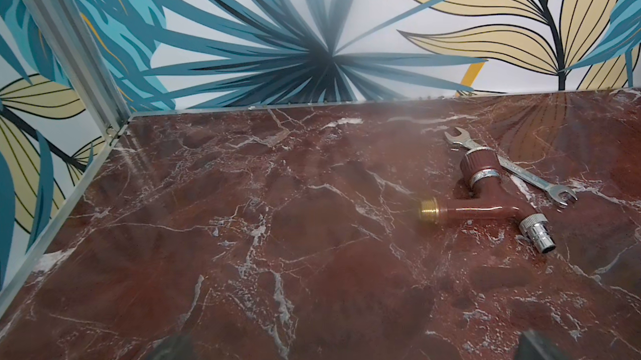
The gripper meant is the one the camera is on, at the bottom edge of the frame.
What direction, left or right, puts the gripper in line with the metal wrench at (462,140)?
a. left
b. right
b
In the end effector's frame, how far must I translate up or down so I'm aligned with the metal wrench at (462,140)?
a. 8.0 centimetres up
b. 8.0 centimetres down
b
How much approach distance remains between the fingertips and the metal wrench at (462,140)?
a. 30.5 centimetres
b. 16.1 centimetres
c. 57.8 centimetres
a
